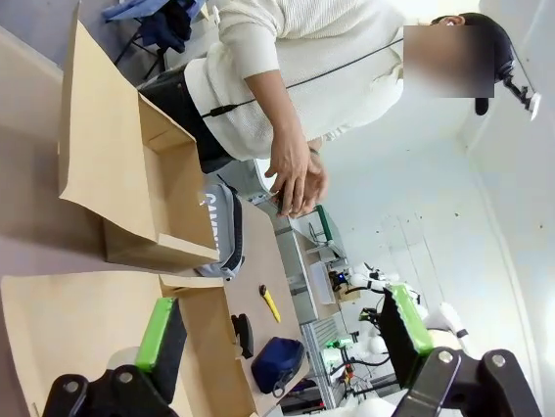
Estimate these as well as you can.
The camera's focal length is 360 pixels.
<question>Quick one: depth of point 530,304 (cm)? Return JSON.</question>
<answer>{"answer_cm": 276}</answer>
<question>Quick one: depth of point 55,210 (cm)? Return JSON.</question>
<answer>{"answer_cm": 37}</answer>
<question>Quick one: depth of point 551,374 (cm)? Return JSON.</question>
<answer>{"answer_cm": 236}</answer>
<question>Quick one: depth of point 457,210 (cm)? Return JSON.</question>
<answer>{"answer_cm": 336}</answer>
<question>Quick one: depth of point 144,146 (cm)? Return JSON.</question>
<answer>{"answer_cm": 62}</answer>
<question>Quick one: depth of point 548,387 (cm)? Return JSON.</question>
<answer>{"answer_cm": 240}</answer>
